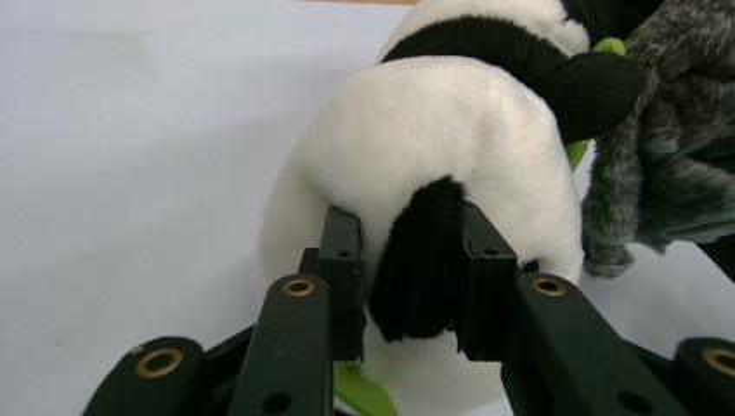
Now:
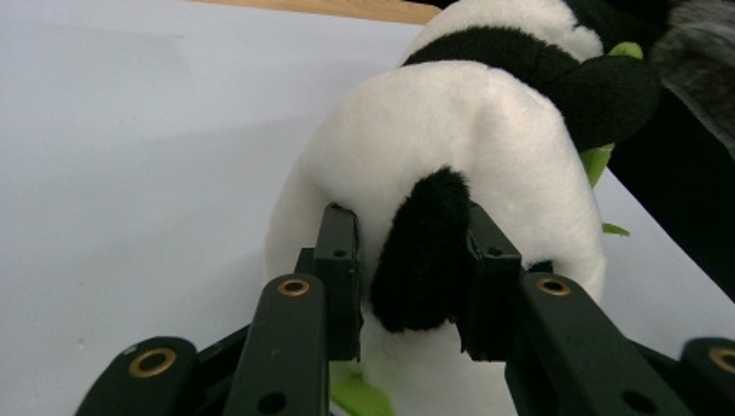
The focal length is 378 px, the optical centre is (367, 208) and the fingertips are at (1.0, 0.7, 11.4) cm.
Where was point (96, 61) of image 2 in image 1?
[62, 62]
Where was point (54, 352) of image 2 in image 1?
[30, 356]
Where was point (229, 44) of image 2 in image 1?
[199, 38]
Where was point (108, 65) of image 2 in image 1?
[75, 65]
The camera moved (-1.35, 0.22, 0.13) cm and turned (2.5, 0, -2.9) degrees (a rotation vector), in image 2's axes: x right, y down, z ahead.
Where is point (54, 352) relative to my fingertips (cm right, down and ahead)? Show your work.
In image 1: (30, 356)
Lens distortion: small
Corrected for the turn = (30, 356) rotated by (-2.5, 0, 2.9) degrees = (17, 358)
Shift in x = 17 - 54 = -37 px
Pixels from centre = 17 - 367 = -350 px
Depth = (focal length * move right - pixels from centre * move ahead) / shift = (378 * (-1.35) - (-350) * 0.13) / (-37) = (-510.3 - (-45.5)) / (-37) = -464.8 / (-37) = 12.6 cm
Right of the camera ~ -10.6 cm
Down from the camera ~ 4.8 cm
From the fingertips = (right, down, depth) - fingertips = (-10.6, 4.8, 12.6) - (1.0, 0.7, 11.4) = (-11.6, 4.1, 1.2) cm
Is that point where the fingertips would close? no
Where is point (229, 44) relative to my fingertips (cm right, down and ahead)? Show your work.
In image 1: (199, 38)
Lens distortion: small
Corrected for the turn = (199, 38) rotated by (-2.5, 0, 2.9) degrees = (210, 49)
Shift in x = 210 - 229 = -19 px
Pixels from centre = 210 - 367 = -157 px
Depth = (focal length * move right - pixels from centre * move ahead) / shift = (378 * (-1.35) - (-157) * 0.13) / (-19) = (-510.3 - (-20.41)) / (-19) = -489.89 / (-19) = 25.8 cm
Right of the camera = (x - centre x) * depth / focal length = (229 - 367) * 25.8 / 378 = -9.4 cm
Down from the camera = (y - centre y) * depth / focal length = (44 - 208) * 25.8 / 378 = -11.2 cm
From the fingertips = (right, down, depth) - fingertips = (-9.4, -11.2, 25.8) - (1.0, 0.7, 11.4) = (-10.4, -11.9, 14.4) cm
Is that point where the fingertips would close? no
